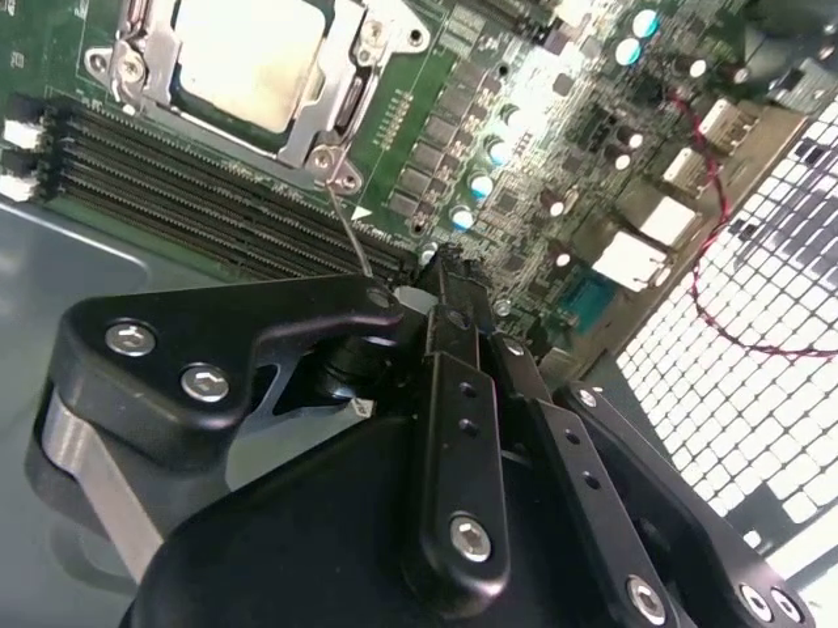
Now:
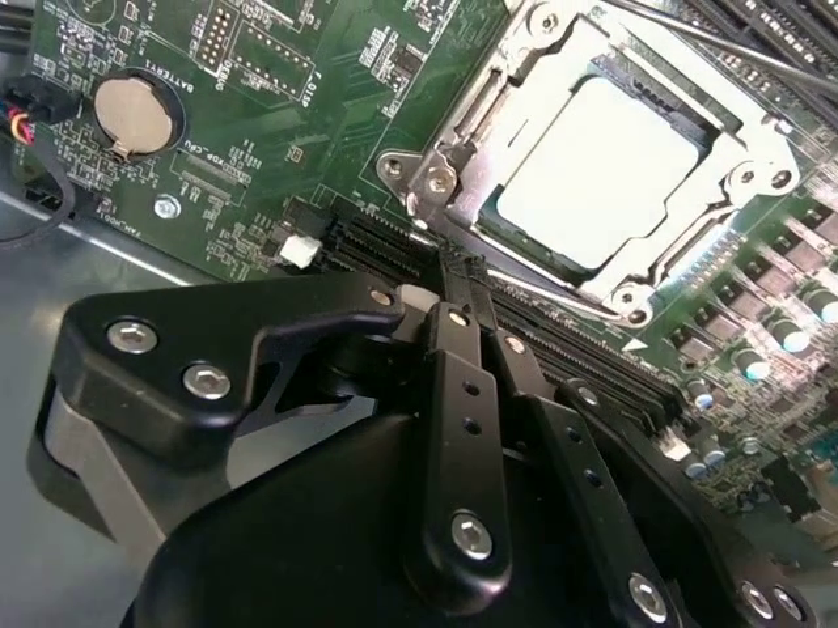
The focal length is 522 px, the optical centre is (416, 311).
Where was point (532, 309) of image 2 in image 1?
[258, 186]
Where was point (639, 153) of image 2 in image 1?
[276, 21]
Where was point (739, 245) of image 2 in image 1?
[408, 104]
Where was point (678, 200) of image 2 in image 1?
[327, 62]
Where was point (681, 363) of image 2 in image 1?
[409, 227]
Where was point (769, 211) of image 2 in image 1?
[420, 69]
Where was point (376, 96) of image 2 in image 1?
[66, 1]
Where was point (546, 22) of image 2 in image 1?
out of view
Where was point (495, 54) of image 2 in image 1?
out of view
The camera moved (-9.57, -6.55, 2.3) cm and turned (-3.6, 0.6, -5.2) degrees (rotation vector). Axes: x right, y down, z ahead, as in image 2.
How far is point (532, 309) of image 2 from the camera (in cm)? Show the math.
Same point in image 1: (258, 186)
Lens distortion: small
Corrected for the turn = (258, 186) rotated by (3.6, -0.6, 5.2) degrees = (263, 136)
Parallax in x = 263 - 532 = -269 px
Pixels from centre = 263 - 416 = -153 px
Depth = (focal length * move right - pixels from centre * move ahead) / parallax = (522 * (-9.57) - (-153) * 2.3) / (-269) = (-4995.54 - (-351.9)) / (-269) = -4643.64 / (-269) = 17.3 cm
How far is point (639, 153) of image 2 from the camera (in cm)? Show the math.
Same point in image 1: (276, 21)
Lens distortion: small
Corrected for the turn = (276, 21) rotated by (3.6, -0.6, 5.2) degrees = (294, -37)
Parallax in x = 294 - 639 = -345 px
Pixels from centre = 294 - 416 = -122 px
Depth = (focal length * move right - pixels from centre * move ahead) / parallax = (522 * (-9.57) - (-122) * 2.3) / (-345) = (-4995.54 - (-280.6)) / (-345) = -4714.94 / (-345) = 13.7 cm
